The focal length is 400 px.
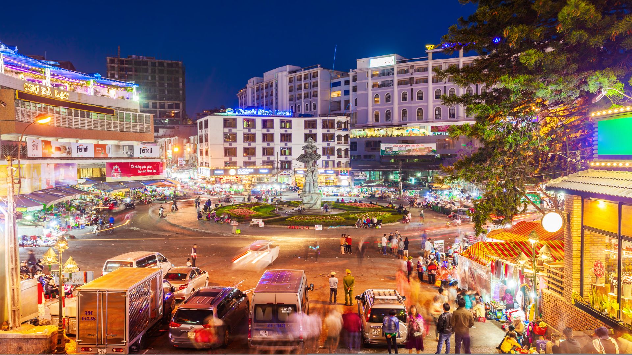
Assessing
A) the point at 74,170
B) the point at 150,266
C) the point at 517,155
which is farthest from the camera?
the point at 74,170

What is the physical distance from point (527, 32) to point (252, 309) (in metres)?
11.8

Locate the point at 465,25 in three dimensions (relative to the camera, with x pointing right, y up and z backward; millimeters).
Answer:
(5527, 5612, -14875)

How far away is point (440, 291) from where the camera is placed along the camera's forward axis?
1452 centimetres

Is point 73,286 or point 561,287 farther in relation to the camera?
point 73,286

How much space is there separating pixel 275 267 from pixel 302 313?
33.6 ft

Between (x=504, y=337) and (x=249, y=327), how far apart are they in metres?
7.05

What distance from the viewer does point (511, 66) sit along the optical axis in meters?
14.6

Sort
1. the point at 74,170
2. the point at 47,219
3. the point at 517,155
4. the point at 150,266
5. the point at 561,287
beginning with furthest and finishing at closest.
the point at 74,170, the point at 47,219, the point at 150,266, the point at 517,155, the point at 561,287

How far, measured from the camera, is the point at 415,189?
216 ft

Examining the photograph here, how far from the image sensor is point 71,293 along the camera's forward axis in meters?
16.3

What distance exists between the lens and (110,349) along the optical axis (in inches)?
411

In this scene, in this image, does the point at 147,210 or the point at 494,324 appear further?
the point at 147,210

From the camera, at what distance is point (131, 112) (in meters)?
52.1

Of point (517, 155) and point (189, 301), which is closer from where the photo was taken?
point (189, 301)

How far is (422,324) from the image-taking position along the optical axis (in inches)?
510

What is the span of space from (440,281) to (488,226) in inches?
285

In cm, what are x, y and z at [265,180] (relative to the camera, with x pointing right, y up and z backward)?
(-917, -63, -7375)

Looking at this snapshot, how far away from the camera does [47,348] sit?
1115cm

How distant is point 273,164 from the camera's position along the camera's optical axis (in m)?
74.6

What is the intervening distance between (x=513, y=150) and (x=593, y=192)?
16.2ft

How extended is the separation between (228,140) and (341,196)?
24450 mm

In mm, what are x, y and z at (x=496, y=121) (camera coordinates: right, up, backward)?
(6465, 2002, -14477)
